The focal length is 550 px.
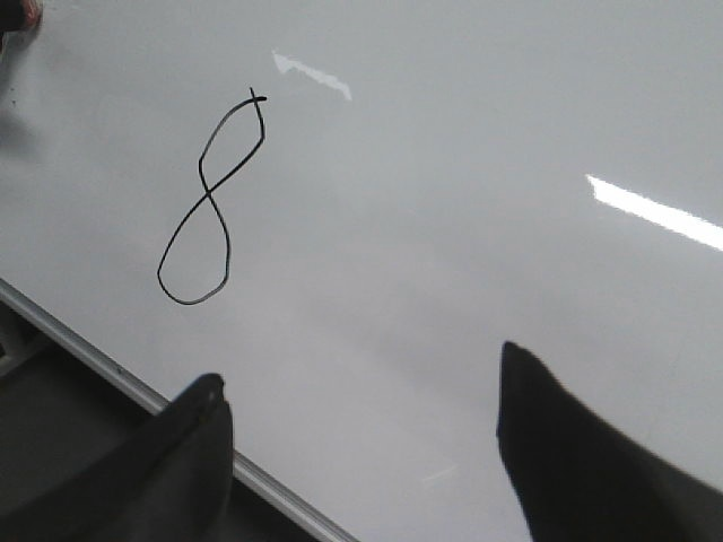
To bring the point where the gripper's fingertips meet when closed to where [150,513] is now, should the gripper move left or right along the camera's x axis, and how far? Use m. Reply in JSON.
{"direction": "left", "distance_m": 0.031}

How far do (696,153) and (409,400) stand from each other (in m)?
0.219

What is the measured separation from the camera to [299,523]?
16.32 inches

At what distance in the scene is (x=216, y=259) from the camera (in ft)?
1.398

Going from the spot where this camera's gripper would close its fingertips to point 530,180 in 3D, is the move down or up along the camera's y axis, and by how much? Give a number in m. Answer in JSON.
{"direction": "up", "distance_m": 0.078}

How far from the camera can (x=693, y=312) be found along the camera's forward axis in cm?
29.8

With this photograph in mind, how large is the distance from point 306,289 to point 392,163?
108 millimetres

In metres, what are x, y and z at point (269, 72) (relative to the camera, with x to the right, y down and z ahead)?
(-0.064, -0.133, 0.402)

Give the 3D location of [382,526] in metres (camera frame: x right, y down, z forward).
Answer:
(0.017, 0.183, 0.381)

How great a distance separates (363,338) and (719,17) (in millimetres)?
271

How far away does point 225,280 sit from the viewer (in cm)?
42.4

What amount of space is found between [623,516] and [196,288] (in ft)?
1.313

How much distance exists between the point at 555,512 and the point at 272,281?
331 mm

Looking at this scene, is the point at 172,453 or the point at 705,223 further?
the point at 705,223

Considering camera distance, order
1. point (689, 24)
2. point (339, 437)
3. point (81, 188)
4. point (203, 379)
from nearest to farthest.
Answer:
point (203, 379), point (689, 24), point (339, 437), point (81, 188)

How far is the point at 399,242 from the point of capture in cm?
36.5

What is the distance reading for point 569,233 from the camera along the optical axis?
322 millimetres

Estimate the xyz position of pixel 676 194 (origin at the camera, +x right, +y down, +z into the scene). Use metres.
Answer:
(0.170, -0.034, 0.300)

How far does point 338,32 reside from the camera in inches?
14.91

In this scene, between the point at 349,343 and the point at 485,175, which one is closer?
the point at 485,175

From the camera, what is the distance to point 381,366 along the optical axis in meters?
0.374

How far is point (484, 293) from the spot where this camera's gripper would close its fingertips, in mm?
240

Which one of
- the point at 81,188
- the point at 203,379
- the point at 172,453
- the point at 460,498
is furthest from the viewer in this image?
the point at 81,188

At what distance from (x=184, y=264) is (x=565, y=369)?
0.940ft

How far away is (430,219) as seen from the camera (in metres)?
0.356

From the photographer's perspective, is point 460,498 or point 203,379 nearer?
point 203,379

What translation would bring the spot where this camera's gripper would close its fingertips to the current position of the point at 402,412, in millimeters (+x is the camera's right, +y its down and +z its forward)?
(27, 71, 253)
